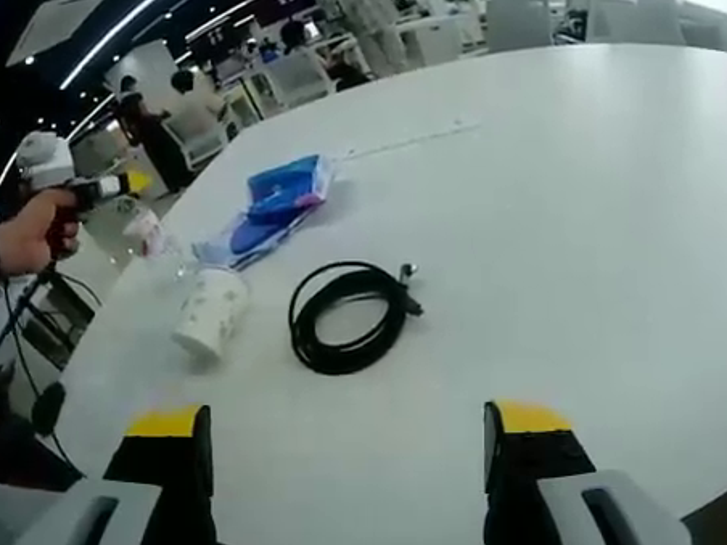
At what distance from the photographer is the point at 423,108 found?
65.0 centimetres

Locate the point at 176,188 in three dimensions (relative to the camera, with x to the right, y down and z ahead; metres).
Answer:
(-2.123, -0.950, 3.362)

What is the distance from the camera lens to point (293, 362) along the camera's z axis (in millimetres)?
290

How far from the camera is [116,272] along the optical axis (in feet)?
5.61

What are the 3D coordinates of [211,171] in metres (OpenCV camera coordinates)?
(-0.430, -0.288, 0.867)

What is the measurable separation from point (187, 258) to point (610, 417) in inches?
23.35

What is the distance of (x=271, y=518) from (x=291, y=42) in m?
2.92

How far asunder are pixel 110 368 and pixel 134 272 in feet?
0.88

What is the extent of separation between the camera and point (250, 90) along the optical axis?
125.76 inches

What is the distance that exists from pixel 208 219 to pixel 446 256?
482 mm

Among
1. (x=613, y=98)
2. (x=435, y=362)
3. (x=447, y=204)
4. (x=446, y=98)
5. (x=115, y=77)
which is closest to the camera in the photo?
(x=435, y=362)

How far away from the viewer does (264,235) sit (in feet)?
1.49

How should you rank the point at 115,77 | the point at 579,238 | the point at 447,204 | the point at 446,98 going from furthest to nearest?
1. the point at 115,77
2. the point at 446,98
3. the point at 447,204
4. the point at 579,238

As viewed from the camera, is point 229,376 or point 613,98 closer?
point 229,376

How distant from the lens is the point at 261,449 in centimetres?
23.4

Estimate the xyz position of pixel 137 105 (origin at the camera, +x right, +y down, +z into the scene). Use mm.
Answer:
(-2335, -1745, 2646)

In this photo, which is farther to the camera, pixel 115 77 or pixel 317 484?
pixel 115 77

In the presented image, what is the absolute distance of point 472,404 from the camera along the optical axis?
0.693ft

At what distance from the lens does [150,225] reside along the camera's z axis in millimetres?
420

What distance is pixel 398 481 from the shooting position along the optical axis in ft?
0.62

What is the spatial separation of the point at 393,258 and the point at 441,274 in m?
0.06

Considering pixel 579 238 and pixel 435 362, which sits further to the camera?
pixel 579 238

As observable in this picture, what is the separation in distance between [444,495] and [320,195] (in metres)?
0.37
